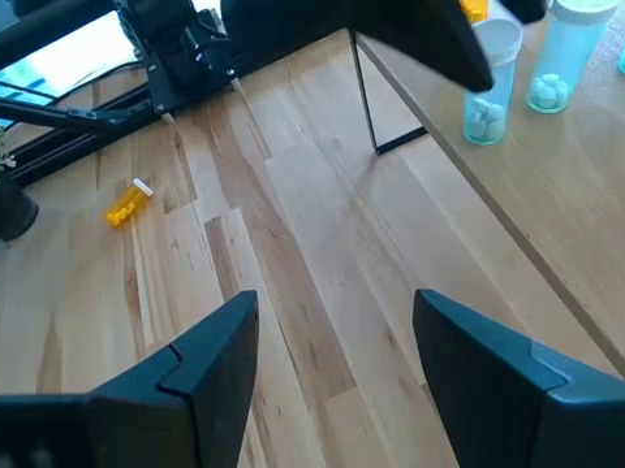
Is the spot at <603, 310> less than 300 mm from the camera?
(1) No (2) Yes

(2)

distance camera the spot at <503, 404>
(1) 132 mm (2) 479 mm (3) 252 mm (4) 69 mm

(4)

Which object lies further away from the lens, the spot at <231, 281> or the spot at <490, 151>?
(1) the spot at <490, 151> (2) the spot at <231, 281>

(2)

Tell me the distance between the spot at <603, 310> and the spot at <231, 281>.
(1) 172 mm (2) 314 mm (3) 51 mm (4) 94 mm

(2)

The spot at <5, 63> further away than the spot at <546, 326>?
(1) Yes (2) No

(1)

Tell me how far into the scene the spot at <259, 170> sits, measured from the camera.
(1) 486 mm (2) 733 mm (3) 1106 mm (4) 322 mm

(1)

